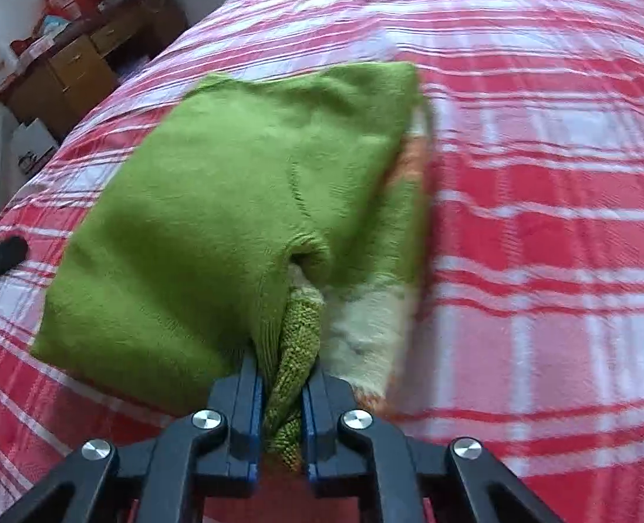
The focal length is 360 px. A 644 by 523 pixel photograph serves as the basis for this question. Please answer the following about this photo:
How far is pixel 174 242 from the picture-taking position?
0.486 ft

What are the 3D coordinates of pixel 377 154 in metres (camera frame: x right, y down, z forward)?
(0.028, -0.052, 0.171)

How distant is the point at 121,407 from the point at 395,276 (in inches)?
5.81

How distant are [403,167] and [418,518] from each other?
0.156 meters

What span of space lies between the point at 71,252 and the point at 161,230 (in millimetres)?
77

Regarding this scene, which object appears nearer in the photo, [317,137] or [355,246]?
[355,246]

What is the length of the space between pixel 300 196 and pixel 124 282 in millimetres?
95

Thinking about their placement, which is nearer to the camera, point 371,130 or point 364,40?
point 371,130

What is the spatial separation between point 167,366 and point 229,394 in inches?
2.18

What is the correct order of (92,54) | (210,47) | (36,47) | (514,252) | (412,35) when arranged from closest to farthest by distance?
(514,252), (412,35), (210,47), (36,47), (92,54)

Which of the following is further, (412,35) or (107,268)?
(412,35)

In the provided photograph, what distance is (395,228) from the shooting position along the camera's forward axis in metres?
0.156

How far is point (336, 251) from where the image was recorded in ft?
0.474

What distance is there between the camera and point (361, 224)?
0.159m

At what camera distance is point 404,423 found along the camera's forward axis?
0.122 meters

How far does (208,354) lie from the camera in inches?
5.20

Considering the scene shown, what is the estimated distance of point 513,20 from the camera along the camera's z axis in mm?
316

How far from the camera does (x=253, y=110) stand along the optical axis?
245 mm

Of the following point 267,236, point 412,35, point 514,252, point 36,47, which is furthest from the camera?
point 36,47

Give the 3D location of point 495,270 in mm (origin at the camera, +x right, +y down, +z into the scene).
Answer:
(80, 4, 153)

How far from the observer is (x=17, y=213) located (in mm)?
348

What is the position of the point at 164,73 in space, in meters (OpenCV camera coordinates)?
(-0.249, -0.309, 0.492)

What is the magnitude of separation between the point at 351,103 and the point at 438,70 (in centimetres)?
12.3
